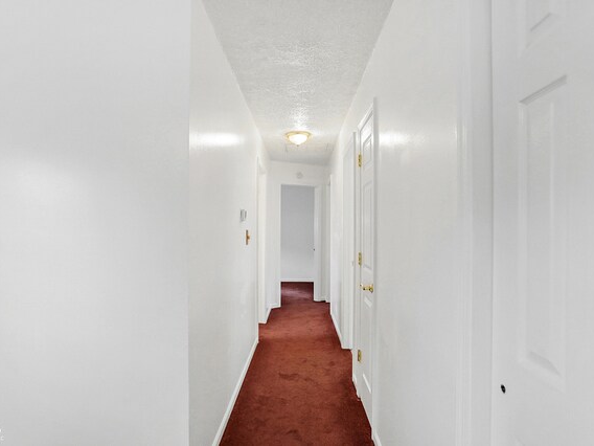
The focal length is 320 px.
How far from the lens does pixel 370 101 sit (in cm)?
217

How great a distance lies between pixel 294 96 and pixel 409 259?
1.96 meters

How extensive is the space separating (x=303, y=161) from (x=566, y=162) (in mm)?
4826

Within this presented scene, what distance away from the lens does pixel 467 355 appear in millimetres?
894

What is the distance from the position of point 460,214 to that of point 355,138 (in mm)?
1929

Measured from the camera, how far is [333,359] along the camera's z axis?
321 cm

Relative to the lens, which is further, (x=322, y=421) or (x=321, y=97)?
(x=321, y=97)

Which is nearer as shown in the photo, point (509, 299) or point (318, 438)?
point (509, 299)

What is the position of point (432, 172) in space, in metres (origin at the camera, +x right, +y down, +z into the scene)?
(0.49, -0.19, 1.15)

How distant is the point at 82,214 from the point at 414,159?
4.70 ft

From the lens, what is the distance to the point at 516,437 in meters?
0.79

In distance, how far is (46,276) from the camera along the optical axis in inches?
53.8

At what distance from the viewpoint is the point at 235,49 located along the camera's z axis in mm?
2065

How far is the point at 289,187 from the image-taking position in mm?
7794

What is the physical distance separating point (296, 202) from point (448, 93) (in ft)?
22.6

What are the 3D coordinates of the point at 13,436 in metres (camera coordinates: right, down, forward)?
(-1.17, 0.88, 1.35)

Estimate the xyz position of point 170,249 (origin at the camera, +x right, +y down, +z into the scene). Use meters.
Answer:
(-0.56, 0.12, 1.44)

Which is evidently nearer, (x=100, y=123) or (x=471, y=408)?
(x=471, y=408)

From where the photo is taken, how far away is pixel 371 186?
2173 mm

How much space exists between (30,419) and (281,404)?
1.51 metres

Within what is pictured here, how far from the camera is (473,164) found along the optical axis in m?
0.89

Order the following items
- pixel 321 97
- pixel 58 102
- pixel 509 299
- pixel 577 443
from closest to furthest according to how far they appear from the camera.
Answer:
pixel 577 443 → pixel 509 299 → pixel 58 102 → pixel 321 97

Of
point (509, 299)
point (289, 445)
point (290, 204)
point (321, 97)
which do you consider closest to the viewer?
point (509, 299)
